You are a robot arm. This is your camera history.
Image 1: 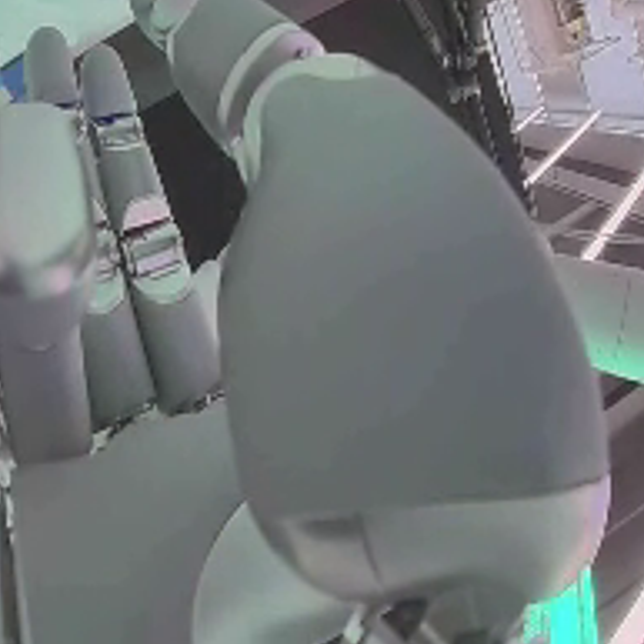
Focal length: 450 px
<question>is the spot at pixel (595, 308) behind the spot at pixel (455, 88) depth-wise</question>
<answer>No.</answer>
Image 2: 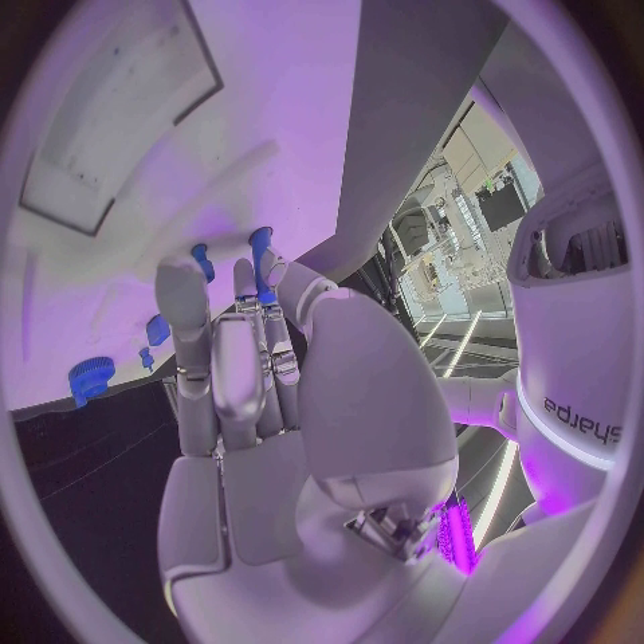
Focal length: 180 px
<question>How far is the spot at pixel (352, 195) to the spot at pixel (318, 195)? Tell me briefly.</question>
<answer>Somewhere around 5.5 cm.</answer>
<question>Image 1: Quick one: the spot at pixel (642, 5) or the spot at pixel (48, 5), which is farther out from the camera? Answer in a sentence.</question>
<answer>The spot at pixel (642, 5), it's more distant.</answer>
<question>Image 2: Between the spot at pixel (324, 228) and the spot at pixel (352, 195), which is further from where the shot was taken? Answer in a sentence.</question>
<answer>The spot at pixel (324, 228) is the farther one.</answer>
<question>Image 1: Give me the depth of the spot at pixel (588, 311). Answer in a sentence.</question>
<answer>I'd estimate 43.4 cm.</answer>
